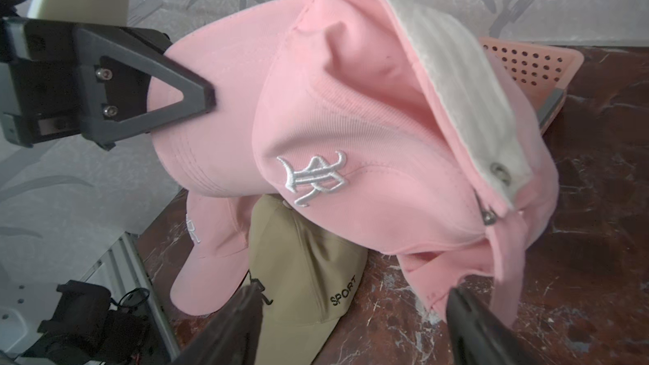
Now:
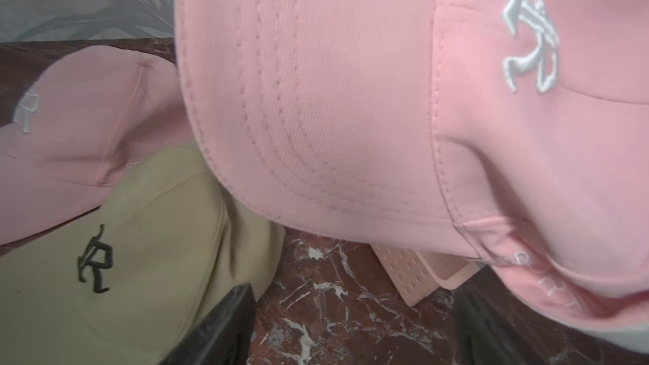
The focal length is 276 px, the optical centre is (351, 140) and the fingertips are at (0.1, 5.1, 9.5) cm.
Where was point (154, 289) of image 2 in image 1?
[290, 289]
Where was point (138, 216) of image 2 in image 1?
[258, 255]
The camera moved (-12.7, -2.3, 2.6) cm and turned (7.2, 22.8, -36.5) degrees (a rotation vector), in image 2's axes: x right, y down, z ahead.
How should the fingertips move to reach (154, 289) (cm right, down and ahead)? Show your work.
In image 1: (290, 289)
Lens distortion: small, but non-square pixels can throw off triangulation
Estimated depth: about 22.2 cm
Right of the camera: about -15.9 cm
Down from the camera: about 11.2 cm
From the fingertips = (right, down, depth) - fingertips = (-15.9, 11.2, 22.2) - (0.1, 5.1, 9.5) = (-16.0, 6.1, 12.7) cm
Is that point where the fingertips would close? no
